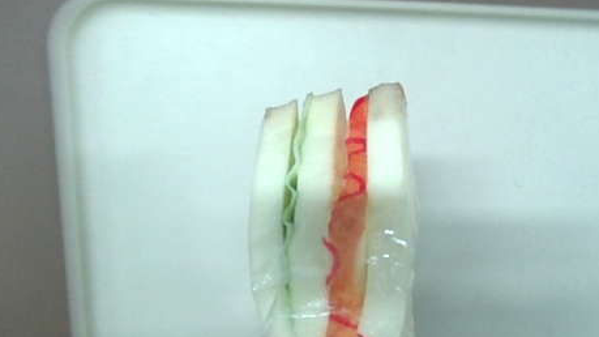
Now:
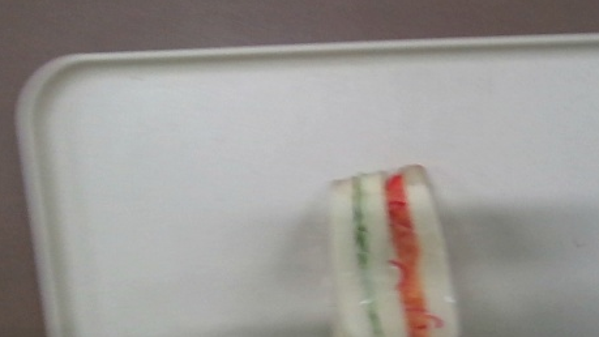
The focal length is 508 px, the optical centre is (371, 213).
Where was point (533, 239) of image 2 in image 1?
[479, 177]
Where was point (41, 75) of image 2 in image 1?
[72, 4]
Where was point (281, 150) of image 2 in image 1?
[275, 86]
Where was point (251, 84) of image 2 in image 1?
[253, 27]
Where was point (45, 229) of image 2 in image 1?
[67, 139]
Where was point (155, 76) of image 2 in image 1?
[172, 14]
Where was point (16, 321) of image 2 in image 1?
[36, 218]
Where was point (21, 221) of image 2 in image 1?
[46, 131]
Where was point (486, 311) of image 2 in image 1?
[437, 235]
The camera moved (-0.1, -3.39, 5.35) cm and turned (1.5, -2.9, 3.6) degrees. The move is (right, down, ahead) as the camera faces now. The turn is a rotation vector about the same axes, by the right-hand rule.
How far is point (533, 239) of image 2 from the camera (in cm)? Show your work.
In image 1: (479, 177)
Lens distortion: small
Corrected for the turn = (479, 177) rotated by (-1.5, 2.9, -3.6) degrees = (504, 182)
Parallax in y = 182 - 239 = -57 px
Pixels from centre = 182 - 213 = -31 px
Depth = (focal length * move down - pixels from centre * move ahead) / parallax = (508 * (-3.39) - (-31) * 5.35) / (-57) = (-1722.12 - (-165.85)) / (-57) = -1556.27 / (-57) = 27.3 cm
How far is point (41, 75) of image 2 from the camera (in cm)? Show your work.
In image 1: (72, 4)
Lens distortion: small
Corrected for the turn = (72, 4) rotated by (-1.5, 2.9, -3.6) degrees = (97, 43)
Parallax in x = 97 - 41 = 56 px
Pixels from centre = 97 - 371 = -274 px
Depth = (focal length * move right - pixels from centre * move ahead) / parallax = (508 * (-0.1) - (-274) * 5.35) / 56 = (-50.8 - (-1465.9)) / 56 = 1415.1 / 56 = 25.3 cm
